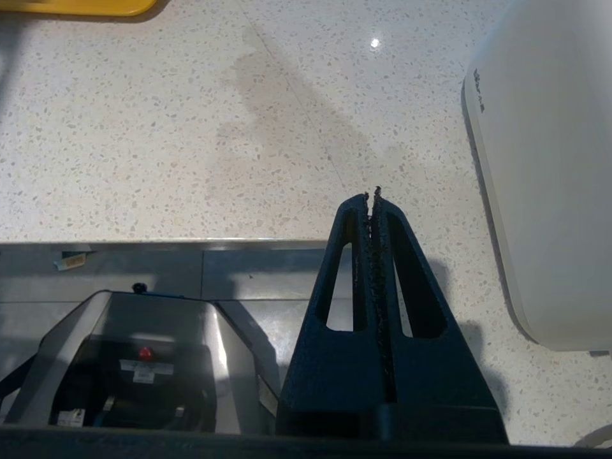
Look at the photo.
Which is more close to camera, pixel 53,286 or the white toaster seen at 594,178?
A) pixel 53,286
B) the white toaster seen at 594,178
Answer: B)
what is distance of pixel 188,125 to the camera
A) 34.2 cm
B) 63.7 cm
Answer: A)
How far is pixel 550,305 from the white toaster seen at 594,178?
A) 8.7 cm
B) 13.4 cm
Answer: A)
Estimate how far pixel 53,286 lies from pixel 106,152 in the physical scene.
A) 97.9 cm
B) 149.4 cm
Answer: A)
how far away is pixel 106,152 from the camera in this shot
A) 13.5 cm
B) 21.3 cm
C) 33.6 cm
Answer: C)
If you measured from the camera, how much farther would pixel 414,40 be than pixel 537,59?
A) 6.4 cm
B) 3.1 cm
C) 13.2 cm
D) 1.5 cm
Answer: C)
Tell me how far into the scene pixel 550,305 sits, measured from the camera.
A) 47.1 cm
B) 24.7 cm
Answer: B)
